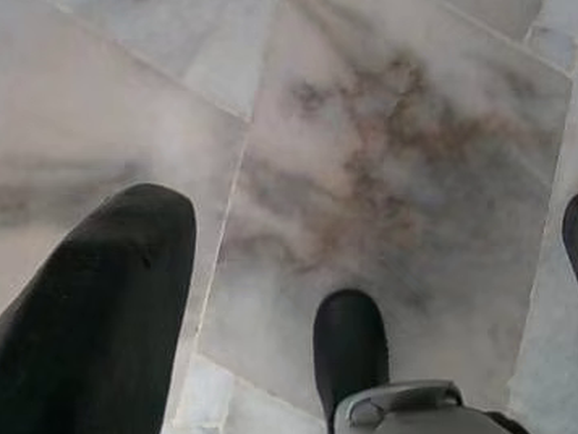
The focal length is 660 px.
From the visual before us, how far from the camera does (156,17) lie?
0.646 m

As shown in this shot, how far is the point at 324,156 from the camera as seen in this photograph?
0.641 meters

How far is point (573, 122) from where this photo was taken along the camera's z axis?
63.1 centimetres

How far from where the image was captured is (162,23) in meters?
0.646

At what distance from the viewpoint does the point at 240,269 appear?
0.646 m

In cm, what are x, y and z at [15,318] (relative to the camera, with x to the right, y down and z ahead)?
(-2.6, 1.0, 6.7)

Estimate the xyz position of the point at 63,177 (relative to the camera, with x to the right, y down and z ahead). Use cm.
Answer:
(-21.7, -3.9, 65.4)

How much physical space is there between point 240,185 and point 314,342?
16.7cm

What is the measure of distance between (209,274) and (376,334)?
6.67 inches

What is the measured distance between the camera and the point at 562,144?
0.632 m

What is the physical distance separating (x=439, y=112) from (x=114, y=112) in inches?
12.55

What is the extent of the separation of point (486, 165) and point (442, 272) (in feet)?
0.372

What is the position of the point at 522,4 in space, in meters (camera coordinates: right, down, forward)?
(0.234, -0.213, 0.630)

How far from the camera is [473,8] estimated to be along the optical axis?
2.075 ft

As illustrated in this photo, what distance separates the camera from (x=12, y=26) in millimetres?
653

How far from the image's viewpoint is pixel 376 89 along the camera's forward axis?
0.638m

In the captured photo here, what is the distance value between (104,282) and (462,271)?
0.599 meters

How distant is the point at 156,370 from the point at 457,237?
1.921ft
